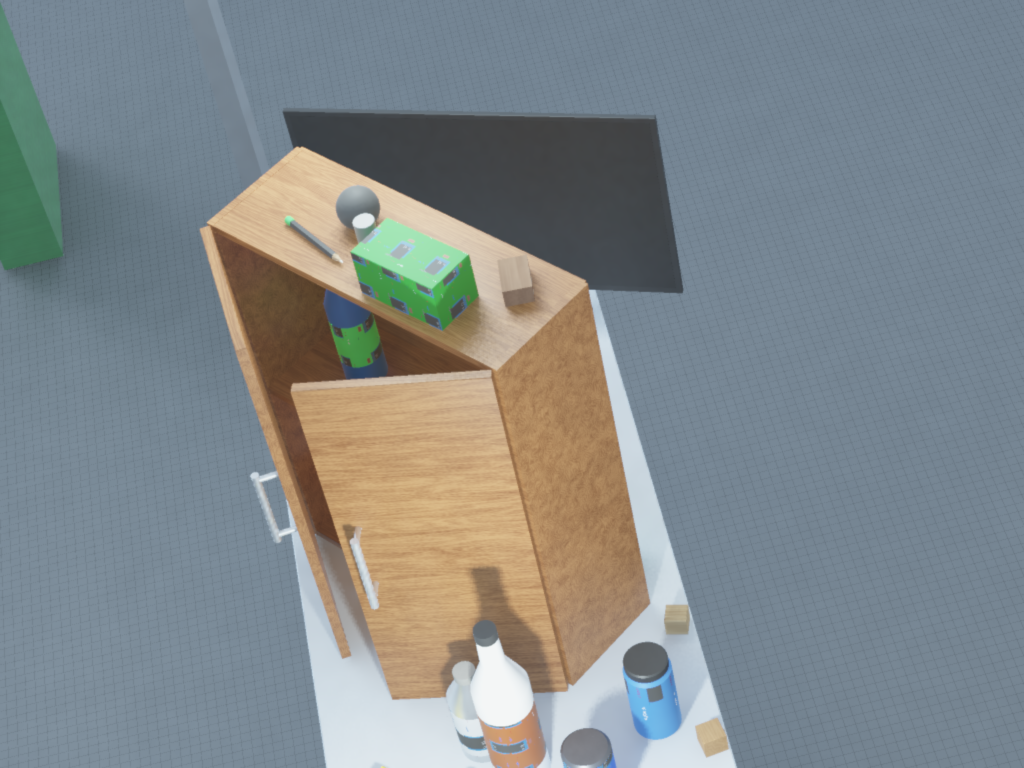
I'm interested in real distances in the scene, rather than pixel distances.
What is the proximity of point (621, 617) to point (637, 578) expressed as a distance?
0.194 feet

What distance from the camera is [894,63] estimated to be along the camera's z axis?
5.386 metres

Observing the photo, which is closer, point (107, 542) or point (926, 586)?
point (926, 586)

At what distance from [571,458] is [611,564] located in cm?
24.3

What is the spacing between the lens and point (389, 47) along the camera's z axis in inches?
225.23

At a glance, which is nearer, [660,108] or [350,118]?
[350,118]

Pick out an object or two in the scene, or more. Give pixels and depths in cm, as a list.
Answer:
- pencil [312, 238]: 313.0 cm
- ball [356, 204]: 310.0 cm

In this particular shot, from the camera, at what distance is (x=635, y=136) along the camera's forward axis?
11.422ft

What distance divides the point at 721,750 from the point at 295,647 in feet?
4.726

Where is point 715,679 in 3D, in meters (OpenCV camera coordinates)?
(0.355, 0.516, 4.318)

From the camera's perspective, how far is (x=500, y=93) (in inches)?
218.01

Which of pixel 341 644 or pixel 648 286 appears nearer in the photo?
pixel 341 644

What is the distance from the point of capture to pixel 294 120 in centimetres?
360.6

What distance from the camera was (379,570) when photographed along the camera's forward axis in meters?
3.194

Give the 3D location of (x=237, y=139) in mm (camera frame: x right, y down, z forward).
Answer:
(-553, -492, 4978)

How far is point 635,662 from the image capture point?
3.201 m

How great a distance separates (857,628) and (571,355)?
1.485 m

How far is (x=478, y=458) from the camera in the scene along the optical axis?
3.025 m
